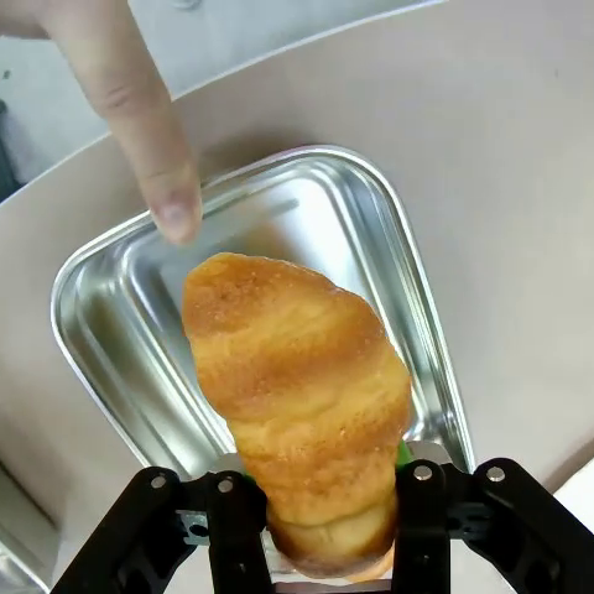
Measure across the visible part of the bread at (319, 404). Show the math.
Real size ≈ 4.6 cm
Endpoints: (235, 445), (405, 364)
Apparent size = √((405 - 235)² + (445 - 364)²) = 188 px
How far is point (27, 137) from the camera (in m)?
0.918
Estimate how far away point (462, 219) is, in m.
0.198
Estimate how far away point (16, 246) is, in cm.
17.9
